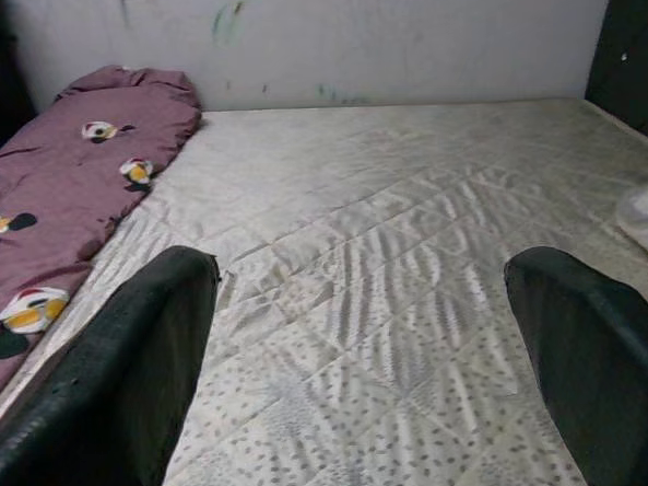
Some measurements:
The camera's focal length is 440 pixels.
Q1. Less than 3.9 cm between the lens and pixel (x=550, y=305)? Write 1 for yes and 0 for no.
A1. 0

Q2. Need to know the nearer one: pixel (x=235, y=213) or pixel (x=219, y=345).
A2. It's pixel (x=219, y=345).

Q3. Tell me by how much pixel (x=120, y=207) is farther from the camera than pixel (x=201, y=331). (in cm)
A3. Something like 86.3 cm.

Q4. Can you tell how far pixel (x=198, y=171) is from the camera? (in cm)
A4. 111.0 cm from the camera.

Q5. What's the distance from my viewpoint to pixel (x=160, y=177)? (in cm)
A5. Roughly 109.2 cm from the viewpoint.

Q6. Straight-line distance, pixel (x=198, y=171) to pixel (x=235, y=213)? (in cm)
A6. Somewhere around 25.4 cm.

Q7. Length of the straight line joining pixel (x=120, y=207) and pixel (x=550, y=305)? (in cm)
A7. I get 99.5 cm.

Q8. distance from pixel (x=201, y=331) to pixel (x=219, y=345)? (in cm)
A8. It comes to 56.4 cm.

